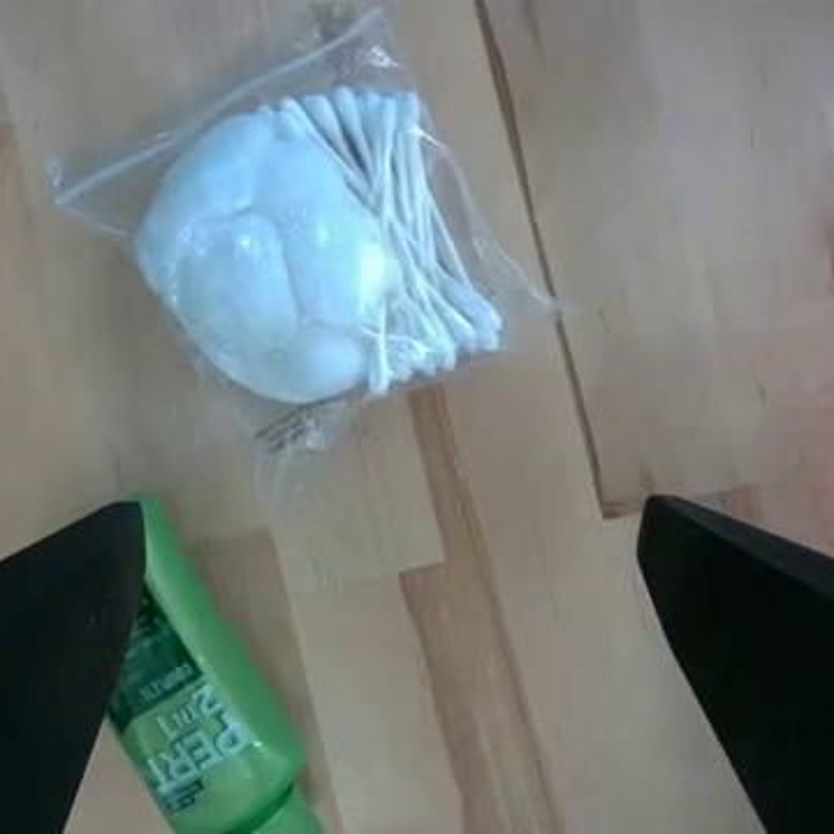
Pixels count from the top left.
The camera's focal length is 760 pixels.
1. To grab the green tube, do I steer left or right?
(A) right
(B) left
(B) left
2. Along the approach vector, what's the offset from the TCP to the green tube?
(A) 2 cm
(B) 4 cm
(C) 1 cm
(B) 4 cm
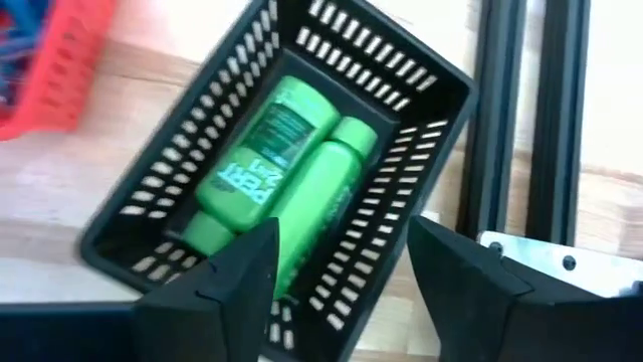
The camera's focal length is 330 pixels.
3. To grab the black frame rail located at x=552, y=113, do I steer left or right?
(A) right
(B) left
(A) right
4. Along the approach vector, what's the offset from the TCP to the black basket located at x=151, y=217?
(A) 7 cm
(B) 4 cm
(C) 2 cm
(B) 4 cm
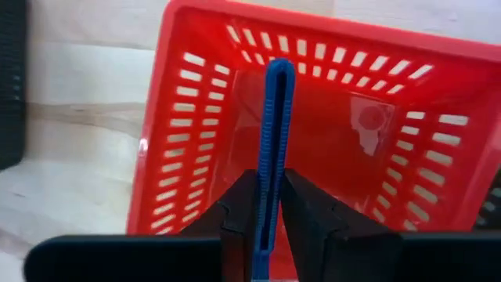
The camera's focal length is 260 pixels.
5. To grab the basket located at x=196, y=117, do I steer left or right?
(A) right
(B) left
(B) left
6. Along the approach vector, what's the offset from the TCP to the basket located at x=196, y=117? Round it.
3 cm
